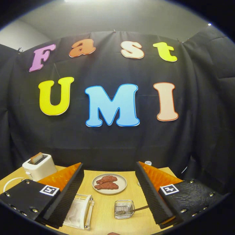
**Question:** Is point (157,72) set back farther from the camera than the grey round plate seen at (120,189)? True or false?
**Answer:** true

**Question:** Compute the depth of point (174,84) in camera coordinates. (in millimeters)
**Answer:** approx. 646 mm

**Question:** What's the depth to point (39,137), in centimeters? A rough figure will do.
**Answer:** approx. 63 cm

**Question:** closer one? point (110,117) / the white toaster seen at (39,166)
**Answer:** the white toaster seen at (39,166)

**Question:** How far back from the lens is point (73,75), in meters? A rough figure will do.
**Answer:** approx. 0.62 m

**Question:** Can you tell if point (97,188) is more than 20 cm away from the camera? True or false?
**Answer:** true

